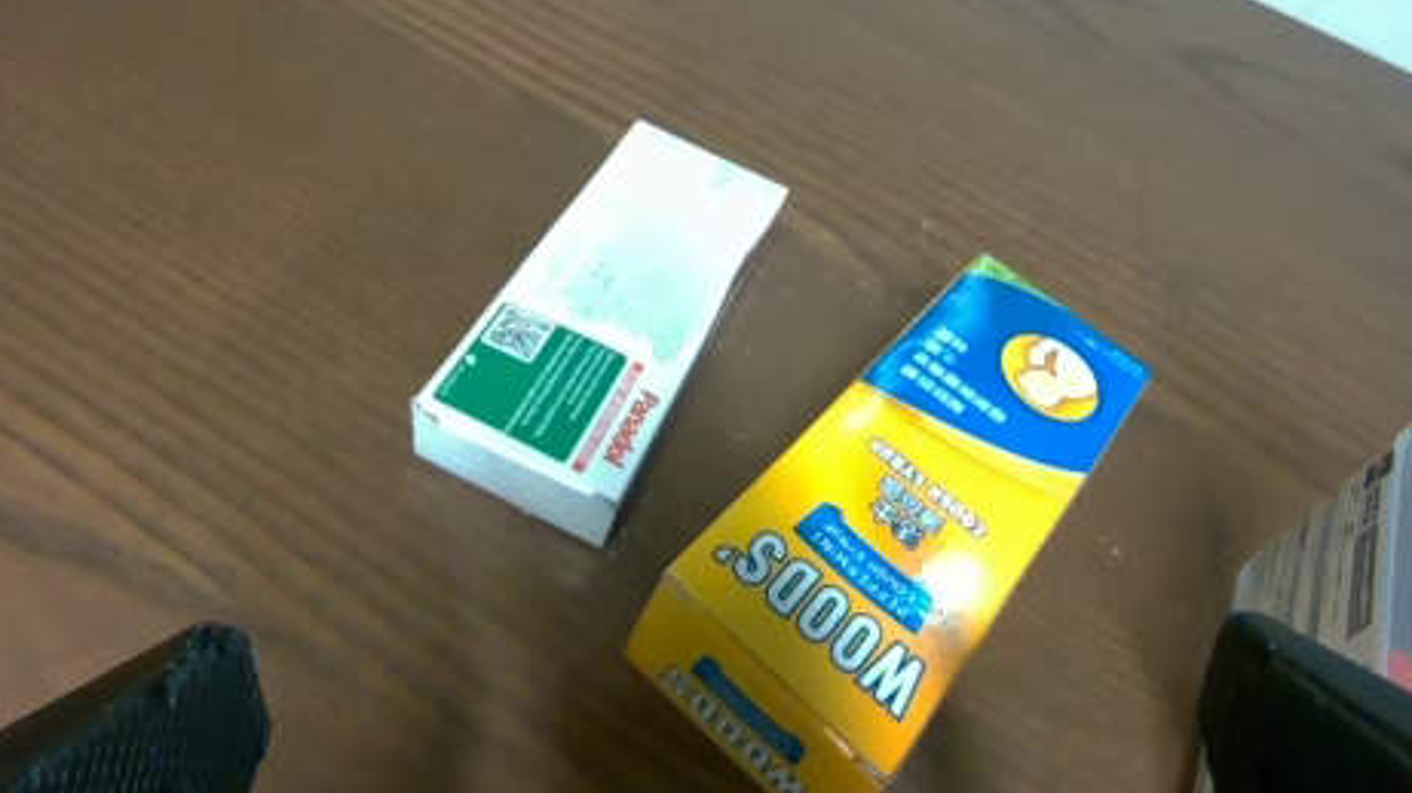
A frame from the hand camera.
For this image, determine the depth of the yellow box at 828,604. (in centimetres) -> 19.8 cm
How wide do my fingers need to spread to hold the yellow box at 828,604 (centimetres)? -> 5.4 cm
